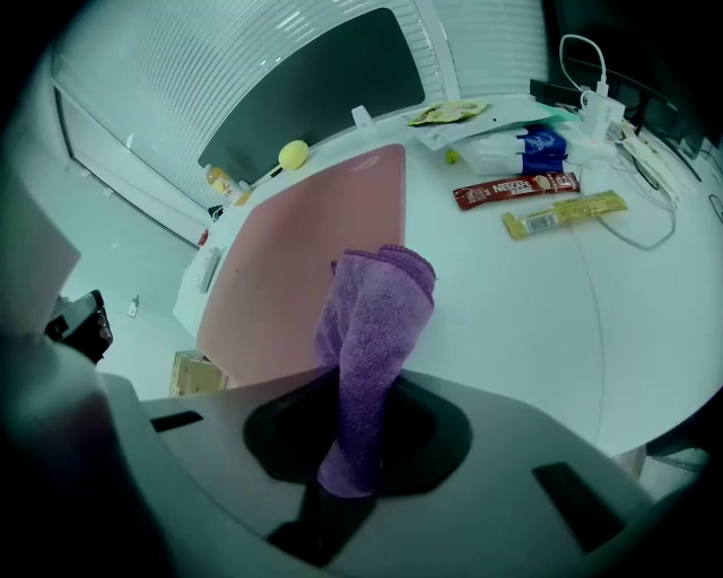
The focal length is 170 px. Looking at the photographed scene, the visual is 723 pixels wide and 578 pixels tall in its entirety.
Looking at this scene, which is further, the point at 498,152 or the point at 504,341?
the point at 498,152

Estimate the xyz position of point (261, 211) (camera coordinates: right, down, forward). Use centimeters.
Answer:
(-25.6, -18.8, 37.6)

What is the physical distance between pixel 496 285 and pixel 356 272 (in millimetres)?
103

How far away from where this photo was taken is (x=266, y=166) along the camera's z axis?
479 millimetres

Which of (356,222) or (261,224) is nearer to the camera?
(356,222)

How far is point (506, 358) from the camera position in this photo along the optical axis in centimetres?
8.8

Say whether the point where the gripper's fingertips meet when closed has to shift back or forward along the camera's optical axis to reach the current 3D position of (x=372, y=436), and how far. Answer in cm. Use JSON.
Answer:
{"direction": "back", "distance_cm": 3.0}

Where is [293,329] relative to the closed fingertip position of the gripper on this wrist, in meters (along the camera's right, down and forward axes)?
(-0.067, -0.007, 0.065)

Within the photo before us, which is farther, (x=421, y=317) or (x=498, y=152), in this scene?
(x=498, y=152)

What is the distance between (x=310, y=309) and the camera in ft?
0.562

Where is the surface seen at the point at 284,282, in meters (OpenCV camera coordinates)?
(-0.102, -0.004, 0.209)

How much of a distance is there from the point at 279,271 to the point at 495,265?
245mm

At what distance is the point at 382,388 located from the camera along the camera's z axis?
0.078 m

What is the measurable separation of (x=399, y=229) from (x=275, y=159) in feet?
1.868

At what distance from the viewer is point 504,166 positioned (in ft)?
0.402

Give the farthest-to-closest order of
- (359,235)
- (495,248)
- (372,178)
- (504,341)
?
(372,178)
(359,235)
(495,248)
(504,341)

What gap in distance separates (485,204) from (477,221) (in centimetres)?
2.3

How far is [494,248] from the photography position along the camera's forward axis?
0.117m

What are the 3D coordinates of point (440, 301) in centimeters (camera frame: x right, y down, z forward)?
(5.8, 1.2, 12.2)

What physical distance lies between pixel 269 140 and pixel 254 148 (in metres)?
0.069

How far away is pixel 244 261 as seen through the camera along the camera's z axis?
0.297m

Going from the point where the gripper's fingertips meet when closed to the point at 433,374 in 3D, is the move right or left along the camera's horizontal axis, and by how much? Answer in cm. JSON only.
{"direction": "right", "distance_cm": 5.5}

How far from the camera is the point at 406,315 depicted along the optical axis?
8.9 centimetres

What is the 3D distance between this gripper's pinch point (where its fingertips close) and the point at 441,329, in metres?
0.067

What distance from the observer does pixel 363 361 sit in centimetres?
8.2

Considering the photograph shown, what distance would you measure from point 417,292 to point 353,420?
8.0 cm

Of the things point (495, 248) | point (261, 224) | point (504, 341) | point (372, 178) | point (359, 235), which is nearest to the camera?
point (504, 341)
